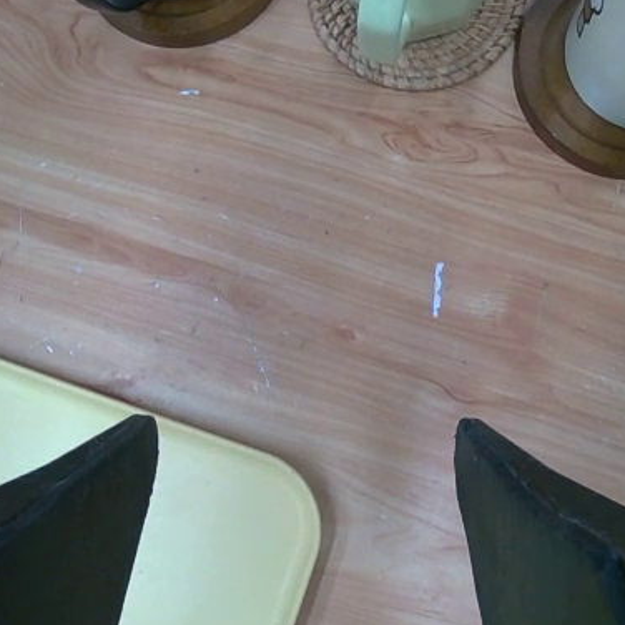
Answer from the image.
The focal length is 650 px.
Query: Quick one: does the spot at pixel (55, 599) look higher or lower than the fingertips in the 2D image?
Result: Lower
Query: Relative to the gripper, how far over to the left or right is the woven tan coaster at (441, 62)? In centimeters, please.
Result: Right: 6.0 centimeters
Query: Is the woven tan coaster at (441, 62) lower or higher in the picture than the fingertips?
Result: Higher
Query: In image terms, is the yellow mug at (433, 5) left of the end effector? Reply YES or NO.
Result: NO
